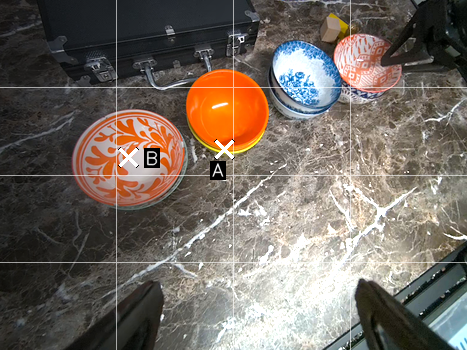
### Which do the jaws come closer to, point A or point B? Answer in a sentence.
Of point A and point B, the one with less distance to the fingertips is point A.

